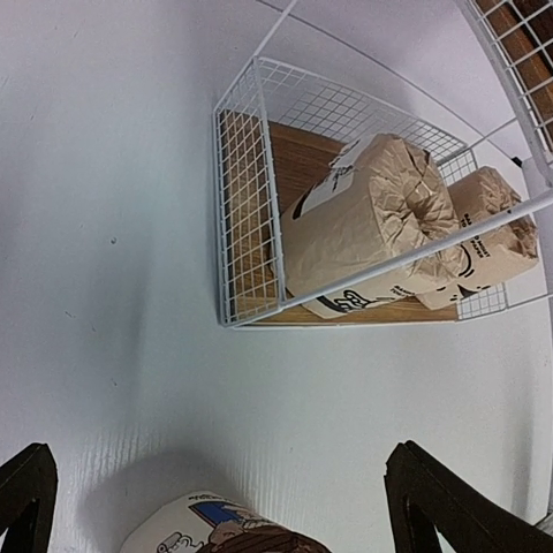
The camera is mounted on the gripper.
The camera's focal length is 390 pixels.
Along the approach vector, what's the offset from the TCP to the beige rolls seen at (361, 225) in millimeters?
~145 mm.
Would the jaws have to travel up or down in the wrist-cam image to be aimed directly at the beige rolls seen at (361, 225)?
Up.
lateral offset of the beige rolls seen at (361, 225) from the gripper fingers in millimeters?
80 mm right.
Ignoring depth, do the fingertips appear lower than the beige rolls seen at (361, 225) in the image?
Yes.
